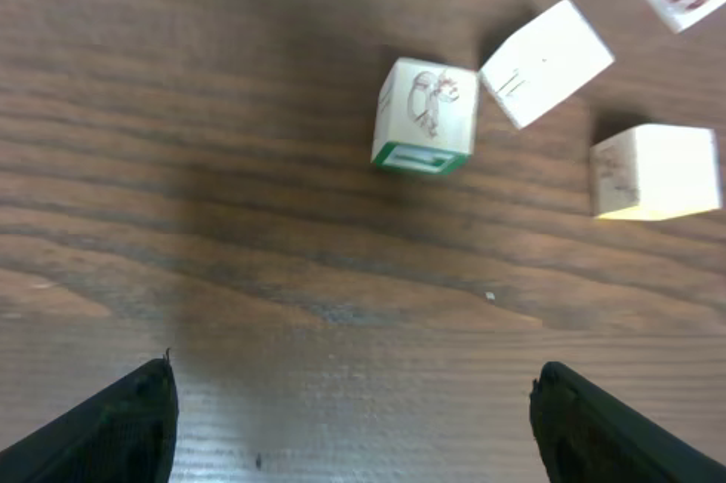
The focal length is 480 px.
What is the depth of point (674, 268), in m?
0.205
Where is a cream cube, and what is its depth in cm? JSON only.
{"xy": [657, 162], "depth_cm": 17.7}
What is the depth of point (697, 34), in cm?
22.7
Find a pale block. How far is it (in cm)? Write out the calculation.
Location: (554, 54)
Edge pixels: (518, 30), (568, 96)
Span in pixels = √((568 − 518)² + (96 − 30)²) = 83 px
Physical span ≈ 3.0 cm
Distance = focal length × physical span / span in pixels = 480 × 3.0 / 83 = 17.3 cm
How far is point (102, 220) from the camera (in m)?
0.171
